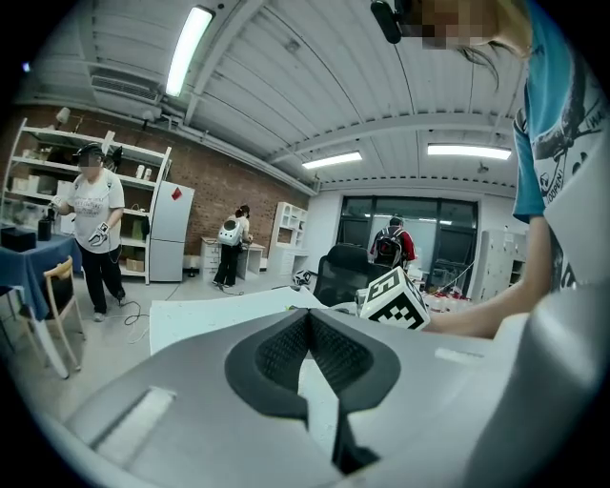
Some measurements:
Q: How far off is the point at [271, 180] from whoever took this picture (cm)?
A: Looks like 351.9 cm.
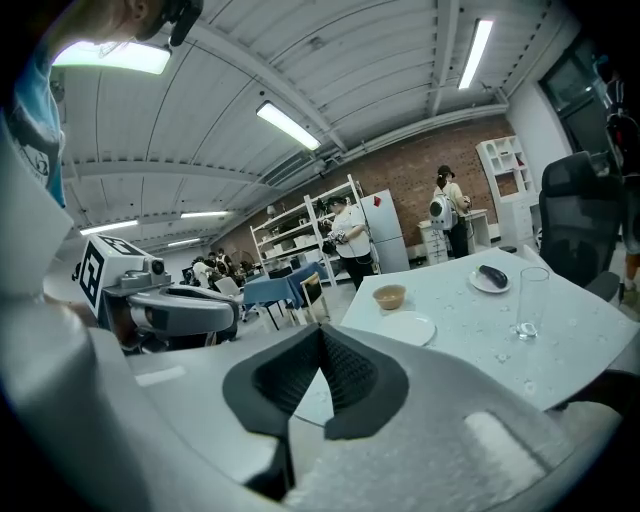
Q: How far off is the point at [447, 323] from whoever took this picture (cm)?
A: Looks like 28.7 cm.
